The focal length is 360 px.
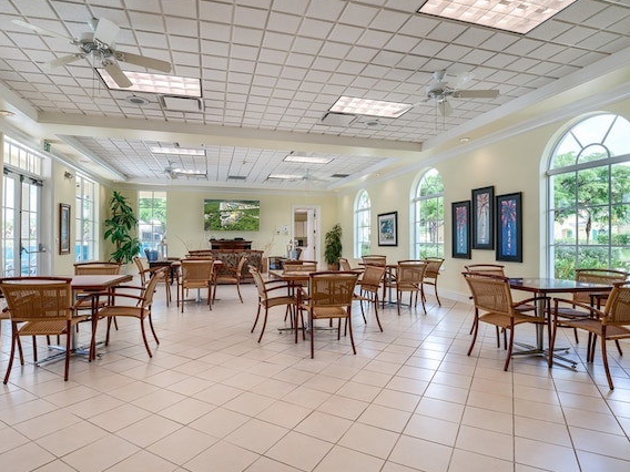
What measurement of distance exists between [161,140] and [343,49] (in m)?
4.05

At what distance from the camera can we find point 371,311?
585 centimetres

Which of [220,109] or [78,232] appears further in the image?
[78,232]

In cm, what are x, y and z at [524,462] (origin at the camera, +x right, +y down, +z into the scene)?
(108, 118, 188)

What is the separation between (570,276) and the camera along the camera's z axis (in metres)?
5.11

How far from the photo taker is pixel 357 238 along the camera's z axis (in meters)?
12.0

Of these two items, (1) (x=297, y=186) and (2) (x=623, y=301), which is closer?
(2) (x=623, y=301)

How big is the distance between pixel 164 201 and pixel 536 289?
11.2 meters

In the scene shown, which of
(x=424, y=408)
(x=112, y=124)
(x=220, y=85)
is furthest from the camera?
(x=112, y=124)

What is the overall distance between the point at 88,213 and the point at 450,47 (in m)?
9.51

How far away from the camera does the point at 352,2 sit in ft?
9.88

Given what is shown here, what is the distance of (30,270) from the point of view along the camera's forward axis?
651cm

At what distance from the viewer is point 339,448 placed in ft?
6.52

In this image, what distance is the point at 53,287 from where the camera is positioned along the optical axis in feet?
9.31

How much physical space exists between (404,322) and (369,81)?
3.23 m

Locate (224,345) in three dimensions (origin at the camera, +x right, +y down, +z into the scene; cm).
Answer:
(-101, 122, 396)

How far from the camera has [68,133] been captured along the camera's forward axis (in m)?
5.85

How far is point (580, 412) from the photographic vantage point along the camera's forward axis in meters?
2.45

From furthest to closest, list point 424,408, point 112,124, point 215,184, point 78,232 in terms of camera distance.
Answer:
point 215,184, point 78,232, point 112,124, point 424,408

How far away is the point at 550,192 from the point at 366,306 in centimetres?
329

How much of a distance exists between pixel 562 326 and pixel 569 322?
0.26 ft

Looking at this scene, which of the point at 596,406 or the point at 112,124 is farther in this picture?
the point at 112,124

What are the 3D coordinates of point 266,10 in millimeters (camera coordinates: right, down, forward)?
(-412, -1913, 3081)
